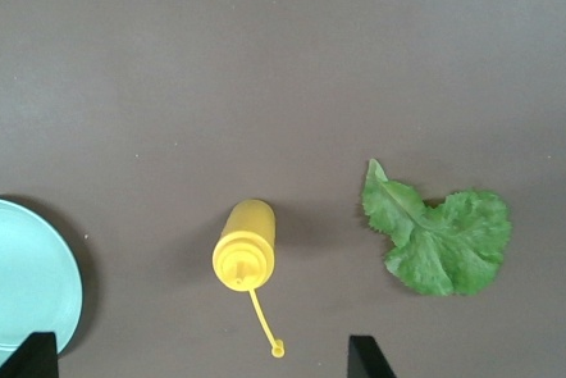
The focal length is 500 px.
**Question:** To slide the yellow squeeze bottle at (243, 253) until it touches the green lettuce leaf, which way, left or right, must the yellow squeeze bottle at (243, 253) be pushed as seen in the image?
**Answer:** Right.

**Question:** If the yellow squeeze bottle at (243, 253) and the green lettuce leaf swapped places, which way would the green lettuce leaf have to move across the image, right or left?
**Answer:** Left.

